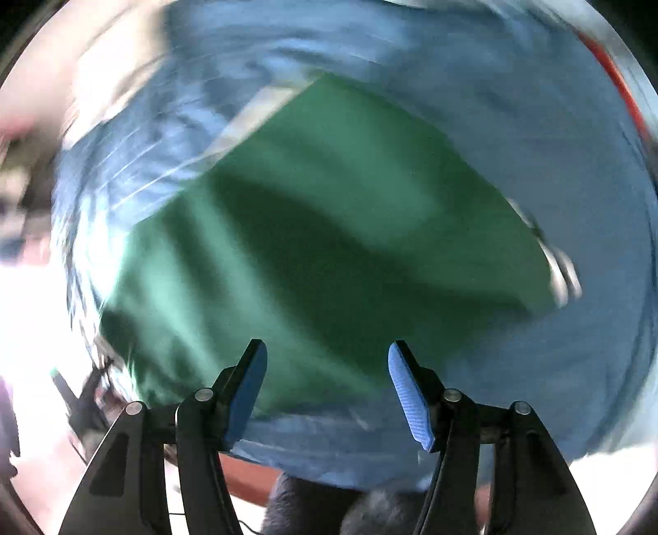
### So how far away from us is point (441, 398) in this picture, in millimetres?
72 mm

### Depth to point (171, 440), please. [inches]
2.3 in

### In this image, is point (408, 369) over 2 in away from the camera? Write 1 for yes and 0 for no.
1

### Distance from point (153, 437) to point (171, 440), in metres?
0.006 m

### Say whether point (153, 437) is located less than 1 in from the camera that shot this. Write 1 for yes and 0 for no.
0

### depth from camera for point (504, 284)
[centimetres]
20.1 cm

